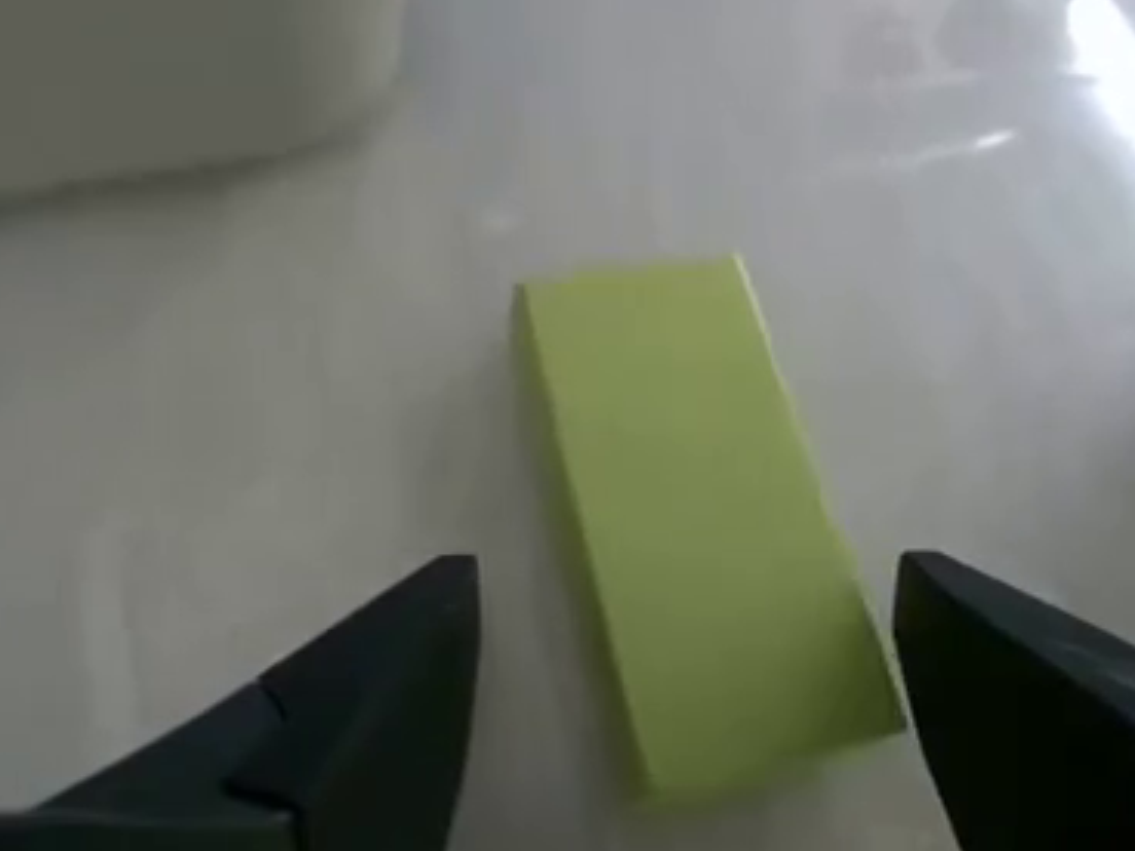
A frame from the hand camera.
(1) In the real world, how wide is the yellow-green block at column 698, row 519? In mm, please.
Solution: 29 mm.
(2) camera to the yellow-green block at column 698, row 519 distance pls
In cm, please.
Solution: 11.0 cm.
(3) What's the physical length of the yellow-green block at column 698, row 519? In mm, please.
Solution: 61 mm.
